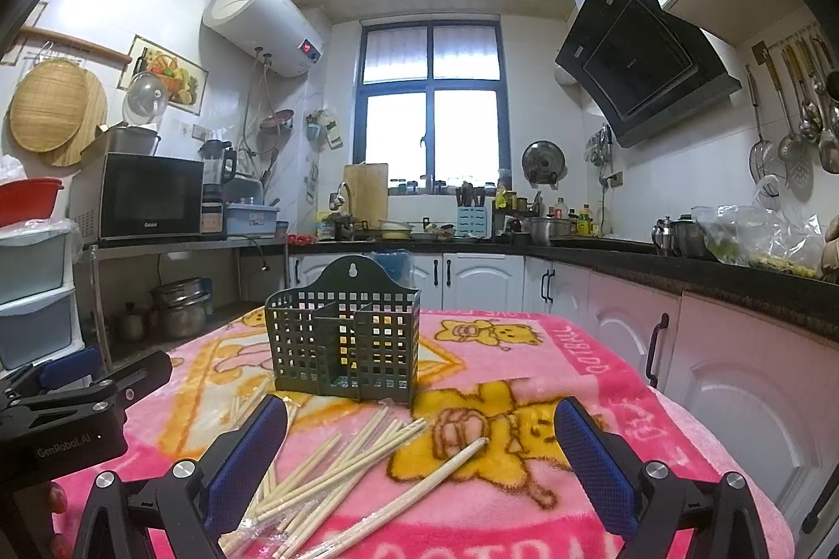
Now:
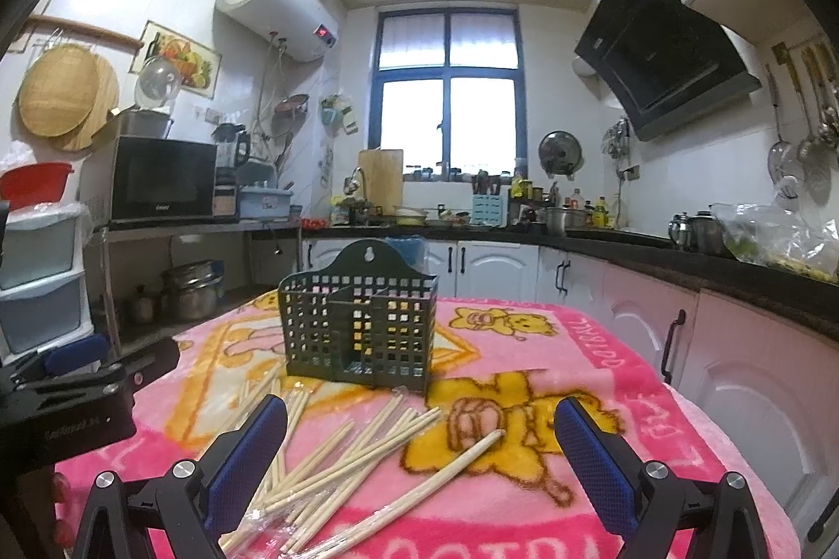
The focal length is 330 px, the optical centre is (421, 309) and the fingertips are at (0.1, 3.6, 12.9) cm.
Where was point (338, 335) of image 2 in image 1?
[325, 350]
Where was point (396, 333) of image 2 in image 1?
[381, 347]
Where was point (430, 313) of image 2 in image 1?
[413, 326]
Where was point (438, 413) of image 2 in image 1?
[423, 423]
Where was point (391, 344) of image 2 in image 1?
[376, 358]
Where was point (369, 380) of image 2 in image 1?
[355, 393]
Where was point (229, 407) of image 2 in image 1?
[220, 422]
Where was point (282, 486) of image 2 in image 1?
[273, 496]
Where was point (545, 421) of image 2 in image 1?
[529, 428]
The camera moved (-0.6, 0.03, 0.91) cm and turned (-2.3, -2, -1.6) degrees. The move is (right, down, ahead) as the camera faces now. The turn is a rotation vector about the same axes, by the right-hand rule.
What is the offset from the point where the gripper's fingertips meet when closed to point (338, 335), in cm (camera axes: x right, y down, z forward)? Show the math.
Match in image 1: (325, 350)
Lens distortion: small
Without the rotation = (325, 350) rotated by (2.3, 2, 1.6) degrees = (337, 334)
Disparity in x = 337 - 338 = -1 px, too small to triangulate
Estimated depth ≈ 35.0 cm
Right of the camera ≈ -9.0 cm
Down from the camera ≈ 2.9 cm
Offset = (right, down, depth) - fingertips = (-9.0, 2.9, 35.0) - (0.1, 3.6, 12.9) = (-9.1, -0.7, 22.1) cm
Between the fingers? no
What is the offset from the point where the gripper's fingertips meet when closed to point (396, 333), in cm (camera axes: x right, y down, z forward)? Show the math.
Match in image 1: (381, 347)
Lens distortion: small
Without the rotation = (381, 347) rotated by (2.3, 2, 1.6) degrees = (392, 333)
Disparity in x = 392 - 396 = -4 px, too small to triangulate
Estimated depth ≈ 33.8 cm
Right of the camera = (x - centre x) · depth / focal length = (396 - 421) · 33.8 / 330 = -2.6 cm
Down from the camera = (y - centre y) · depth / focal length = (333 - 309) · 33.8 / 330 = 2.5 cm
Offset = (right, down, depth) - fingertips = (-2.6, 2.5, 33.8) - (0.1, 3.6, 12.9) = (-2.7, -1.1, 20.9) cm
Between the fingers? no
